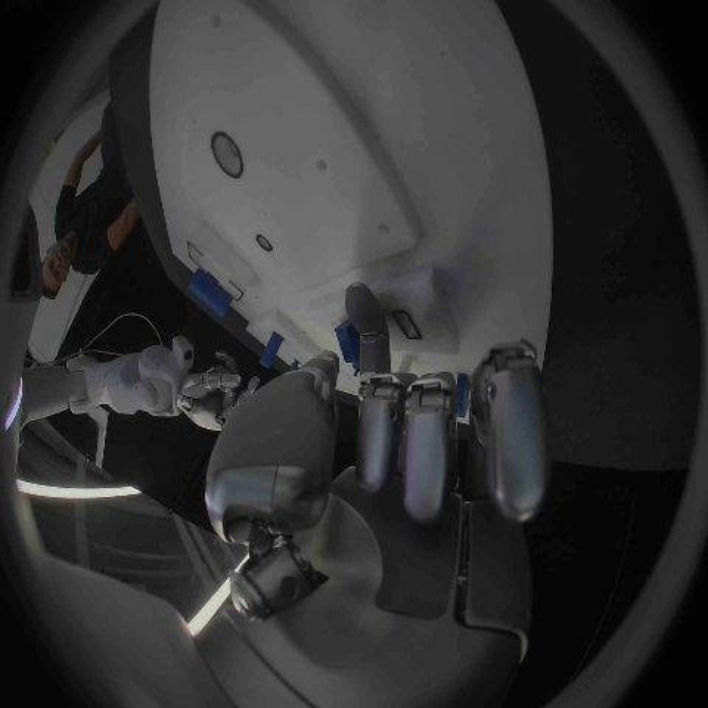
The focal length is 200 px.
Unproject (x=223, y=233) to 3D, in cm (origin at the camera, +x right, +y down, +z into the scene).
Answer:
(-11.4, -8.3, 13.7)

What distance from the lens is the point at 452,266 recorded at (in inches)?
3.16

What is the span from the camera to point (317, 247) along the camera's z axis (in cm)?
9.7

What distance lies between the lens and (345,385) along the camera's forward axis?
1.183 feet

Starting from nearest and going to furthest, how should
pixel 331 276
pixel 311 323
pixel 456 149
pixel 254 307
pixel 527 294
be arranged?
pixel 456 149
pixel 527 294
pixel 331 276
pixel 311 323
pixel 254 307

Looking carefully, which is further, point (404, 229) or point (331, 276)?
point (331, 276)

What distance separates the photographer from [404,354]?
6.44 inches

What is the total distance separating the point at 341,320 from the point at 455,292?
0.279 ft

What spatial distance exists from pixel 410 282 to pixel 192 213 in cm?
19.5

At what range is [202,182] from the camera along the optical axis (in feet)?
0.281

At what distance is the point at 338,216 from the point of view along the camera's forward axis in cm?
7.7

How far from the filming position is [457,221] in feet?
0.208

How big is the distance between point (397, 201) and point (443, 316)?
0.173 feet

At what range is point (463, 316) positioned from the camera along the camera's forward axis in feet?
0.327

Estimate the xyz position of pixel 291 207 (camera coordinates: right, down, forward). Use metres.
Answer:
(-0.031, -0.056, 0.082)

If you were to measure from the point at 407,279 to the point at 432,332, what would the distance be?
3.1cm

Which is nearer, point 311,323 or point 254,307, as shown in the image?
point 311,323

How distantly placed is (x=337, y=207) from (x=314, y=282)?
0.057 metres

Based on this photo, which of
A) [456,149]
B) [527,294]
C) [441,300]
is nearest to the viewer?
[456,149]

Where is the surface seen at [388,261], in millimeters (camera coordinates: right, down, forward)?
(16, -38, 97)

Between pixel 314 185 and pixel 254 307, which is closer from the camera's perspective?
pixel 314 185

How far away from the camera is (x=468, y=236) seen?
6.6 centimetres

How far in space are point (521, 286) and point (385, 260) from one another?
65 mm
